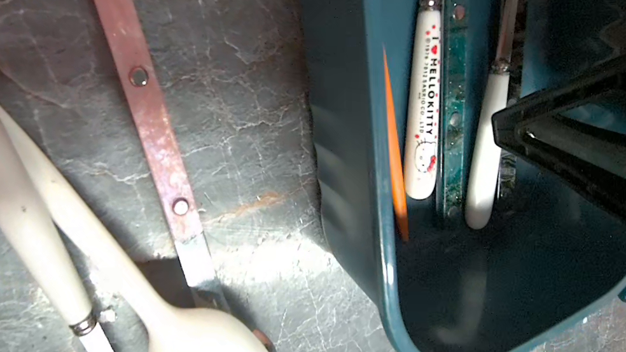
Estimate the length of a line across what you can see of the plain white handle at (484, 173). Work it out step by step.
Actual span ≈ 7.7 cm
Opposite edges: (477, 229), (497, 73)
Apparent span = √((497 − 477)² + (229 − 73)²) = 157 px
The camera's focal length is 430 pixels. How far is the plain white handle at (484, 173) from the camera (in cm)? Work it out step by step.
Distance from the camera = focal length × actual span / apparent span = 430 × 7.7 / 157 = 21.1 cm
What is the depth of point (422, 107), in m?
0.197
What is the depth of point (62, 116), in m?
0.147
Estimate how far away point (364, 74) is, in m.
0.121
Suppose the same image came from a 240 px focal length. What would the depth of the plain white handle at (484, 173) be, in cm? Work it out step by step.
Distance from the camera = focal length × actual span / apparent span = 240 × 7.7 / 157 = 11.8 cm
